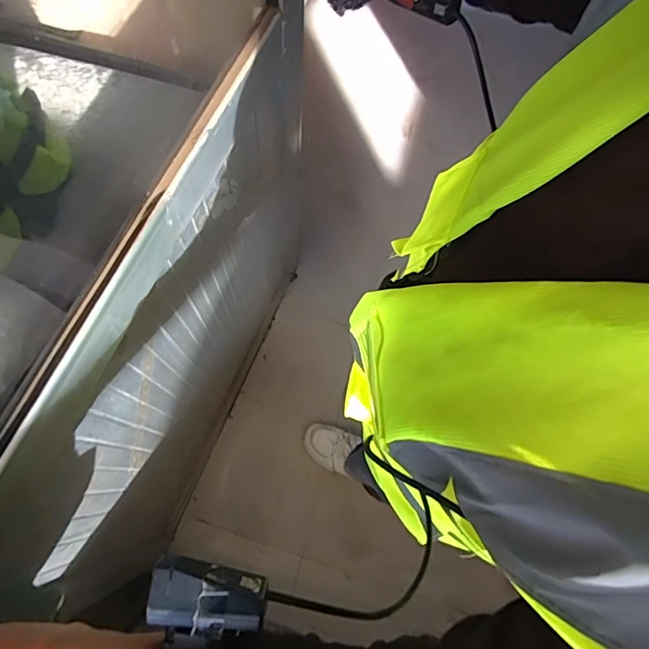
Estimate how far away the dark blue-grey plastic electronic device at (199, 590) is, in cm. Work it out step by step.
Opposite edges: (150, 588), (265, 611)
Actual size: about 7.0 cm
Size in the image = sqrt((265 - 150)^2 + (611 - 588)^2) = 117 px
Focal length: about 460 px
Depth = focal length * actual size / size in the image = 460 * 7.0 / 117 = 27.5 cm
